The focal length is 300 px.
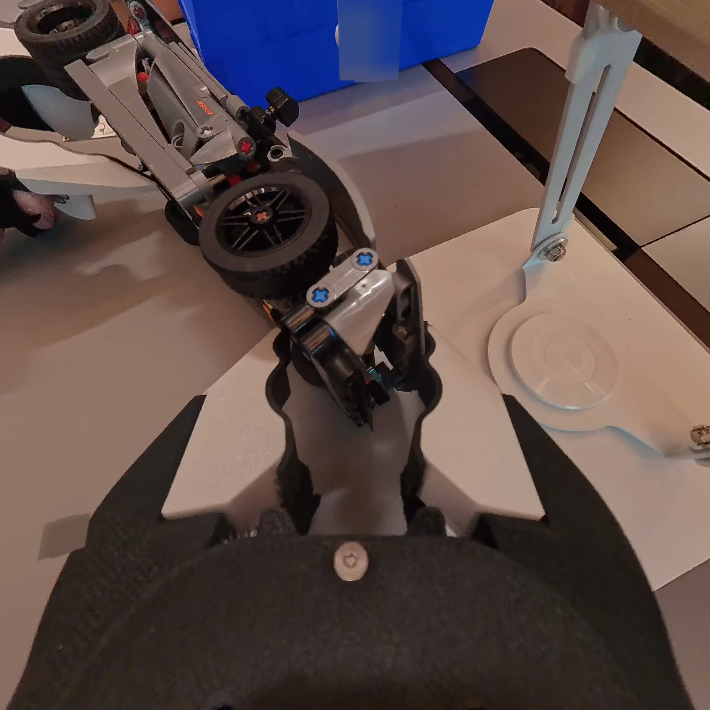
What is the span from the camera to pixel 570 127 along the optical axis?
0.118m

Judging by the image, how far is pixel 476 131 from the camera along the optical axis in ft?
0.903

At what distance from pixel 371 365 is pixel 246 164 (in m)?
0.107

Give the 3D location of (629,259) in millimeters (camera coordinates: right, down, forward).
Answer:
(200, -70, 217)

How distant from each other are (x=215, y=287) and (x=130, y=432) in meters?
0.115

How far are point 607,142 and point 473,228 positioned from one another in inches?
6.09

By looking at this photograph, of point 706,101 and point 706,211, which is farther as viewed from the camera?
point 706,101

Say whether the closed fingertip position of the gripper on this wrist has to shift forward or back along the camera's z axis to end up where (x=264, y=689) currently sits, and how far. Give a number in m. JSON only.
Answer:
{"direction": "back", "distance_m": 0.115}

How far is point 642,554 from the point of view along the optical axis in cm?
14.8

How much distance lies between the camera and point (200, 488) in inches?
2.52

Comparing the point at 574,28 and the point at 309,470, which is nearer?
the point at 309,470

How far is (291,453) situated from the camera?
0.236ft

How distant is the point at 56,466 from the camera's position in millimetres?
185

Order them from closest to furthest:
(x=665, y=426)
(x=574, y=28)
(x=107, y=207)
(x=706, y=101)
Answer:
(x=665, y=426), (x=107, y=207), (x=574, y=28), (x=706, y=101)

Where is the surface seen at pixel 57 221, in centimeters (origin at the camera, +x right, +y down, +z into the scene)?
(-26.3, -11.8, 26.4)

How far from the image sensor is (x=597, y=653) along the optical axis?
0.133ft

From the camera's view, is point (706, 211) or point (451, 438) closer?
point (451, 438)

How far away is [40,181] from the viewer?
167 millimetres

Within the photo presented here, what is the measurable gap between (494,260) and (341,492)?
19.0cm

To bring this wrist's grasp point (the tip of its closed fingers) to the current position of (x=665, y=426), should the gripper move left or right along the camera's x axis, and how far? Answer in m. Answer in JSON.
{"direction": "right", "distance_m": 0.173}

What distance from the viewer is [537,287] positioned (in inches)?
7.98

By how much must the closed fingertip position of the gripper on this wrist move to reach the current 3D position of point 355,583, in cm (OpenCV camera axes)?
(0.0, 5.1, -10.6)

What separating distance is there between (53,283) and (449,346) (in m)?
0.310

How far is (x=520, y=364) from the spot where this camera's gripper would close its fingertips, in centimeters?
10.5

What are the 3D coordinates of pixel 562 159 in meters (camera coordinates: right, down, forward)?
(0.092, -0.087, 0.133)

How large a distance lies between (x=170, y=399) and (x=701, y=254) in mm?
384

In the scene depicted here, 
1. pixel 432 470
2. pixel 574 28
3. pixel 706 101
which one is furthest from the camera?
pixel 706 101
